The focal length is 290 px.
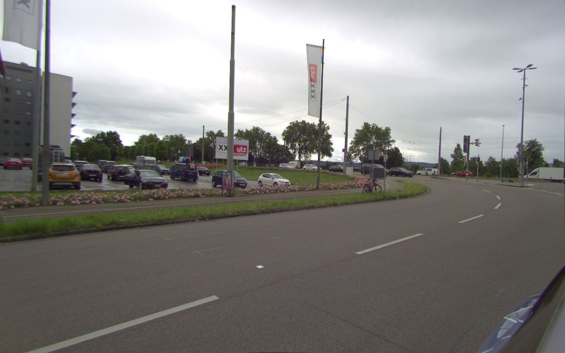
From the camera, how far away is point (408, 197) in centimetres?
1863

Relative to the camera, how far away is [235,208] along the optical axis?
35.7ft

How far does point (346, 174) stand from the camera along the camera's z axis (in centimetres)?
3962

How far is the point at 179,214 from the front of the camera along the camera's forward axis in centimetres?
935

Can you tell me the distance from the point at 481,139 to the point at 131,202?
50.6 m

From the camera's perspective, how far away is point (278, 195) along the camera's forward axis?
16765mm

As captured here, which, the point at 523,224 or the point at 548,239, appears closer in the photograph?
the point at 548,239

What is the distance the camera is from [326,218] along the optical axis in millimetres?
9700

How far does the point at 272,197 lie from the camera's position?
1557 cm

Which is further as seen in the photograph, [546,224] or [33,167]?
[33,167]

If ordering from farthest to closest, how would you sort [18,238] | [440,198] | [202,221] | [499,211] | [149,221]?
[440,198] → [499,211] → [202,221] → [149,221] → [18,238]

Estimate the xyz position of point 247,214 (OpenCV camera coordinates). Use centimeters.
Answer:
(-113, 145, 1071)

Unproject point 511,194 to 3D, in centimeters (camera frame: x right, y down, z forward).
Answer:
(1669, 144, 2100)

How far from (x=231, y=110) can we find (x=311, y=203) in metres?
6.42

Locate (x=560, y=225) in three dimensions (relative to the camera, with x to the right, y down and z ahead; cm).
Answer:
(859, 153, 892)

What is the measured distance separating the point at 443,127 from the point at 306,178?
51.8 m

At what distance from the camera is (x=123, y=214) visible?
872 centimetres

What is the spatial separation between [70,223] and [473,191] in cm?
2538

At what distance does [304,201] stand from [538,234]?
8.05 m

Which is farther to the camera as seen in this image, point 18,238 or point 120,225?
point 120,225

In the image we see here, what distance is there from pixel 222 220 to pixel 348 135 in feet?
127

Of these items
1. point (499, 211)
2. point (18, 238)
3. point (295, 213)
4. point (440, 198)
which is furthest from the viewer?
point (440, 198)

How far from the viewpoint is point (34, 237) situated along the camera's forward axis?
6.72 metres
